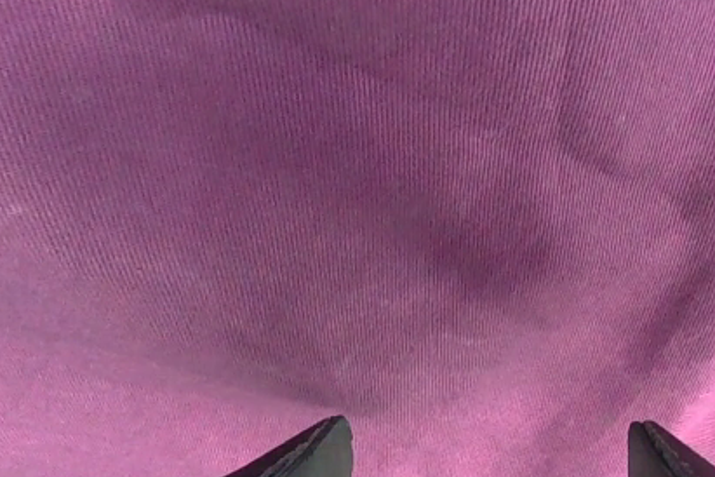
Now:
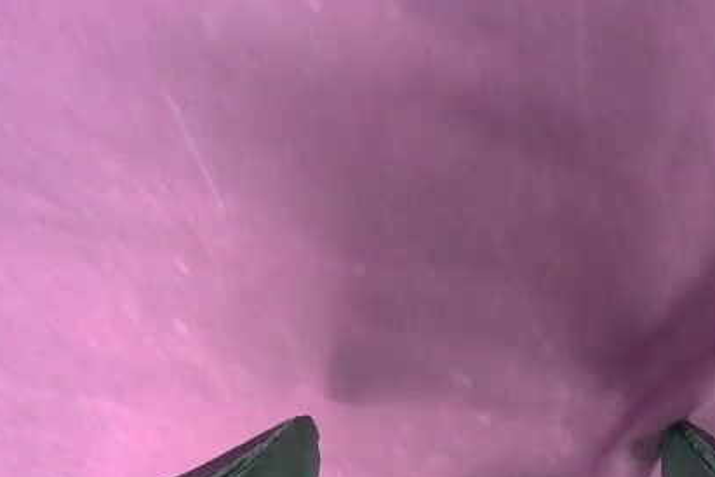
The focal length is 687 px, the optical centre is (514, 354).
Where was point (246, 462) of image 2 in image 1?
on the gripper
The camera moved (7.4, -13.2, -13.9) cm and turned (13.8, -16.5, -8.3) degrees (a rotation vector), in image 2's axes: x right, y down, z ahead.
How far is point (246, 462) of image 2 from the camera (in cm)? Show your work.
Match in image 1: it moves with the camera, so can't triangulate
Depth by eye ≈ 11.4 cm
